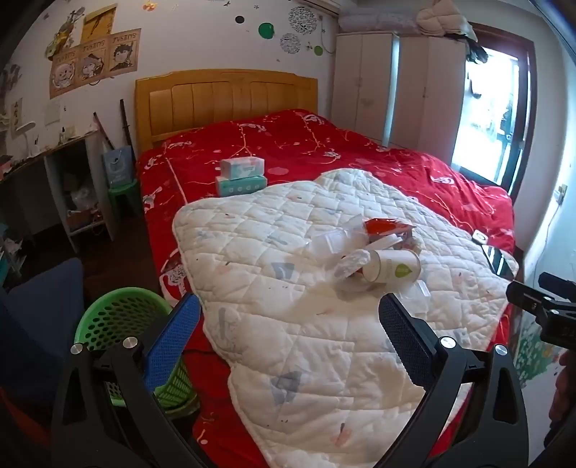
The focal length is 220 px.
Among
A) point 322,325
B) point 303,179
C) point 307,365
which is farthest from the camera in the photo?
point 303,179

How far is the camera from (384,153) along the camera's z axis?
53.47 inches

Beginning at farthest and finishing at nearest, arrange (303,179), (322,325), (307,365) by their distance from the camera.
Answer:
(303,179)
(322,325)
(307,365)

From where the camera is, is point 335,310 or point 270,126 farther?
point 270,126

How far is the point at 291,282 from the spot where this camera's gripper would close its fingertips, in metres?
0.225

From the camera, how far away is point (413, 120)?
1.630 metres

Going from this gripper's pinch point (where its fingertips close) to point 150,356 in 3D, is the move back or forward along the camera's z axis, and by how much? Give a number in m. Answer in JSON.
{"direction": "back", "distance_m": 0.072}

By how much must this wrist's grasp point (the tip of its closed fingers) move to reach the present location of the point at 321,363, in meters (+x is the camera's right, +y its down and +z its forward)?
(0.039, 0.125, 0.106)

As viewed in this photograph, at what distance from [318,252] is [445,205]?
2.150ft

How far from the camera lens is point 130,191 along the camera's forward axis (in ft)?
4.367

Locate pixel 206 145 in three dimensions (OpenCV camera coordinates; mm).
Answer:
(-509, -535, 1220)

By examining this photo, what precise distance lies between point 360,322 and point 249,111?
6.281 feet

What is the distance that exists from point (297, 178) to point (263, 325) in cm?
62.5

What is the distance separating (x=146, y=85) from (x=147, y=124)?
32.1cm

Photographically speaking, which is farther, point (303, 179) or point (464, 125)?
point (464, 125)

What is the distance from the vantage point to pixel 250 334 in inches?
10.42

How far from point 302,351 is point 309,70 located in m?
2.525

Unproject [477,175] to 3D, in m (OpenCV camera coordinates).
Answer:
(1.954, -0.596, 1.642)

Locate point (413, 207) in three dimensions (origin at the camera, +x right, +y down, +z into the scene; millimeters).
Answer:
(415, -85, 664)

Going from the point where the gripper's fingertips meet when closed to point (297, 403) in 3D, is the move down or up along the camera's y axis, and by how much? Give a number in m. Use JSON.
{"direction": "down", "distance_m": 0.162}

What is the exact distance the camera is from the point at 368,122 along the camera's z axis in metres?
1.998

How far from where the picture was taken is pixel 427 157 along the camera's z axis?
125.9 centimetres

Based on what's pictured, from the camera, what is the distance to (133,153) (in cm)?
136.4

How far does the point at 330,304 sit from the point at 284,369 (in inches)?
4.84

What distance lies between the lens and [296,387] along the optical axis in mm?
214

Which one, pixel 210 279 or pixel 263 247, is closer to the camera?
pixel 210 279

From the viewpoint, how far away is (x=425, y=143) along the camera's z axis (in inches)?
63.47
